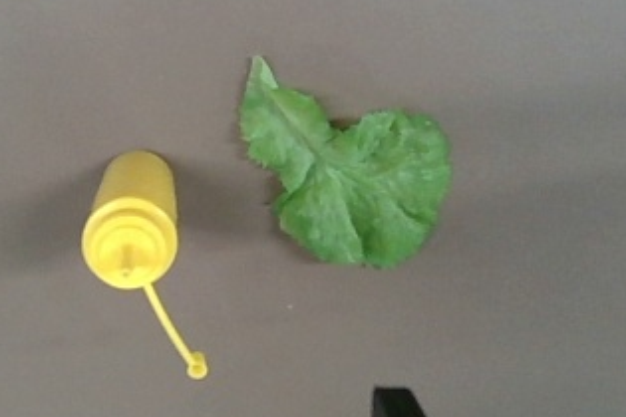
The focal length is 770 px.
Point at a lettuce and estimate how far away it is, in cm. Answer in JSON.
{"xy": [354, 177], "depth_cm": 51.8}
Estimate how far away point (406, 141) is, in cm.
51.4
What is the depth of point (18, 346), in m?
0.54
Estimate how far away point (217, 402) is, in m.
0.55
